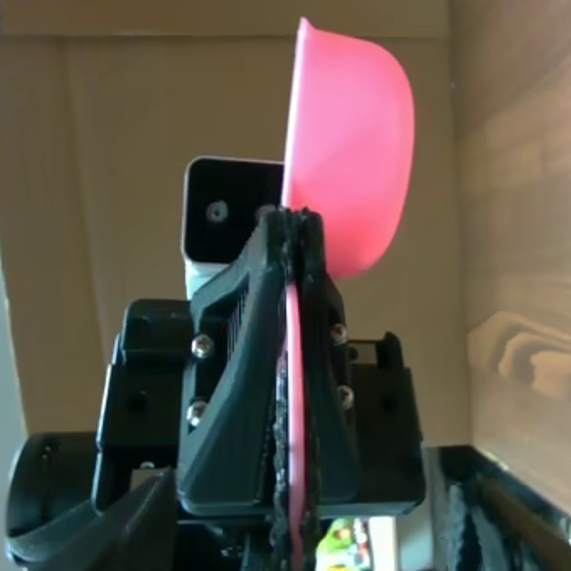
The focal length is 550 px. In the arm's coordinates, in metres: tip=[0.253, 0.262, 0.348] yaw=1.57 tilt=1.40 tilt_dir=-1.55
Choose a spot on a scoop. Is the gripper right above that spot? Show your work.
Scoop: pixel (351, 98)
Going straight down, the gripper lands: right of the picture
Gap right in the picture: about -0.076 m
Gap up in the picture: about 0.058 m
Picture right, in the arm's axes = (cos(yaw), sin(yaw)) = (cos(1.57), sin(1.57)) = (0.001, 1.000)
Picture up, in the arm's axes = (-sin(yaw), cos(yaw)) = (-1.000, 0.001)
Move = gap right * picture right + gap up * picture up = -0.076 * (0.001, 1.000) + 0.058 * (-1.000, 0.001) = (-0.058, -0.076) m
Goal = tip + move = (0.253, 0.262) + (-0.058, -0.076) = (0.195, 0.186) m
Length of the move = sqrt((-0.058)^2 + (-0.076)^2) = 0.096 m
Lined up (within 0.02 m)? 0.096 >= 0.02, so no
